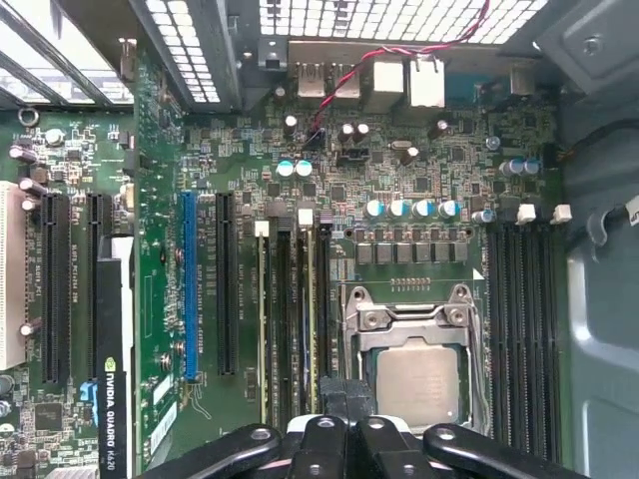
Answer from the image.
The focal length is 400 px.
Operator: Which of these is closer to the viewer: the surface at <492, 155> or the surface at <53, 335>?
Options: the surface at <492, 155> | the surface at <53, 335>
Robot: the surface at <53, 335>
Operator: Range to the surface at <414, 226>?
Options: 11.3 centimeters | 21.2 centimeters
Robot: 21.2 centimeters
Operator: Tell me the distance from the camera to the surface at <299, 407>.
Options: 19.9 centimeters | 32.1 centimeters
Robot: 19.9 centimeters
